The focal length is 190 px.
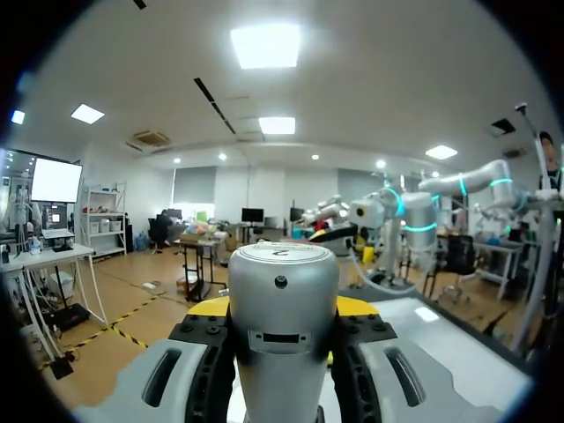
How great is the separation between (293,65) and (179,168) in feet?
16.11

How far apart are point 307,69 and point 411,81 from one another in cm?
125.1

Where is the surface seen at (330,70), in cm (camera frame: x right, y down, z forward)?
(48.1, -163.1, 153.6)

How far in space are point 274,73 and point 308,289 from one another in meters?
2.30

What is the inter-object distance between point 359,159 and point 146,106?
470.0cm

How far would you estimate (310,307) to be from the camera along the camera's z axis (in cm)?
7.1

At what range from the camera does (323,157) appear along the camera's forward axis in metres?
4.41

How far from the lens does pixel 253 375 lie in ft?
0.23

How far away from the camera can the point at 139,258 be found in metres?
3.13

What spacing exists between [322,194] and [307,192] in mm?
455

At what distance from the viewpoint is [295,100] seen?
2224mm

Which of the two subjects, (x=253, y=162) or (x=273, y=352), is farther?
(x=253, y=162)

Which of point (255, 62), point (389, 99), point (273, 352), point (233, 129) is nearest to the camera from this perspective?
point (273, 352)

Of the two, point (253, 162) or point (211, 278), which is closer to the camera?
point (211, 278)

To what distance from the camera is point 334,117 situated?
8.686 ft

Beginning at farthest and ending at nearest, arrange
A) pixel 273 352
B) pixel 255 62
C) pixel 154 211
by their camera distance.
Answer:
pixel 154 211, pixel 255 62, pixel 273 352

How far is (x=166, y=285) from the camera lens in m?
2.21

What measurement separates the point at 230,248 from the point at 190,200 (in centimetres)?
253.6

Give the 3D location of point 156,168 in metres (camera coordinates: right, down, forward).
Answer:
(-3.921, -1.493, 4.512)

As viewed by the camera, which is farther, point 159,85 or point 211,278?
point 211,278

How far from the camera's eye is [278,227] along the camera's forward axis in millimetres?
5106

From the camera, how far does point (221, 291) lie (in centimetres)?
233.3

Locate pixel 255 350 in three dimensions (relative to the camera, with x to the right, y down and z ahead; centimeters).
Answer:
(-1.4, 6.1, 7.0)
